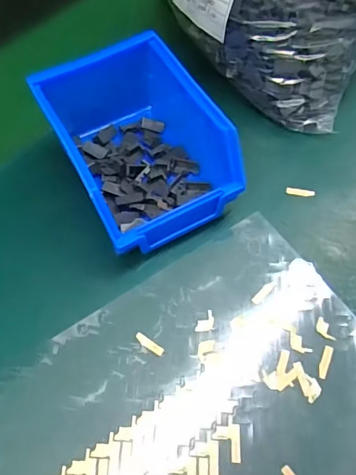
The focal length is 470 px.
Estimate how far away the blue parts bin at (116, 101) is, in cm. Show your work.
Edge pixels: (97, 51), (192, 230)
True size: about 15.4 cm
Size in the image = sqrt((192 - 97)^2 + (230 - 51)^2) = 203 px
Distance = focal length * true size / size in the image = 470 * 15.4 / 203 = 35.7 cm
